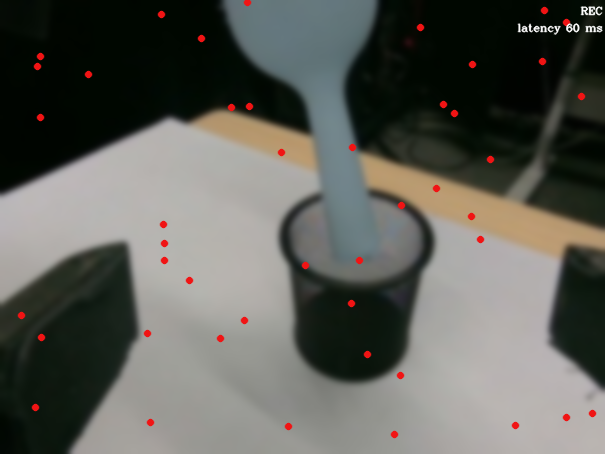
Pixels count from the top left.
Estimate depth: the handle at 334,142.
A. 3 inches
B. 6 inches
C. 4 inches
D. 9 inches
D
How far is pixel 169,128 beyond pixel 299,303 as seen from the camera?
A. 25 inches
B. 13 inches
B
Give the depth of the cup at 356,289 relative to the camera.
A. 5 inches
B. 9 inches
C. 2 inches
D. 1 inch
B
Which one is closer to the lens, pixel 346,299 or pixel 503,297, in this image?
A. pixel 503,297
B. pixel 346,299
B
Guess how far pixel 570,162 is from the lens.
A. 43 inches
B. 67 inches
B
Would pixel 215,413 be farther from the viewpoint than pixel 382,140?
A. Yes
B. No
B
